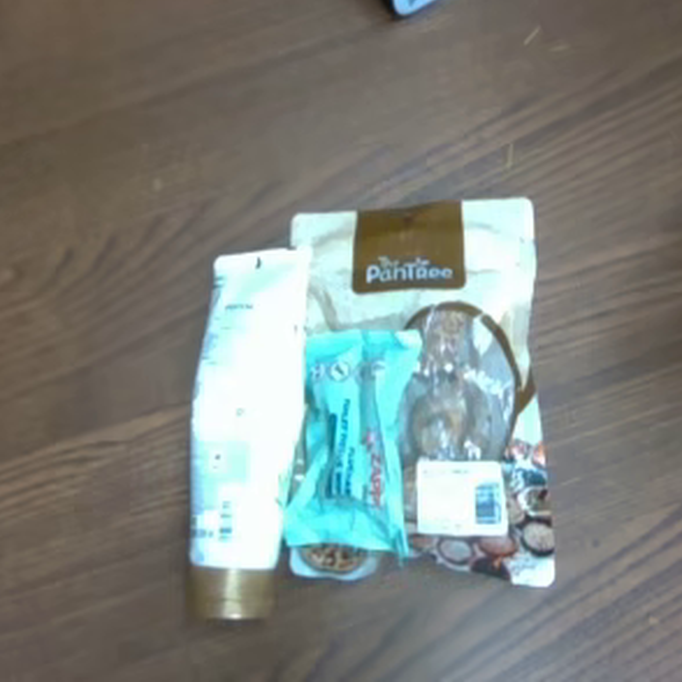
The white tube has a width of 0.062 meters.
distance from the teal packet at 344,511 to the white tube at 247,390 is roughly 0.090 meters
The white tube sits 0.446 meters from the camera.
Tip to tip, the white tube measures about 0.215 meters.
